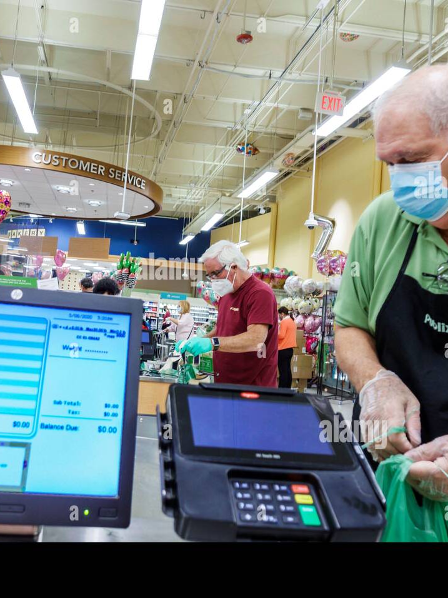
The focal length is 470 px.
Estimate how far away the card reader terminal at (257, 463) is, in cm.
71.3
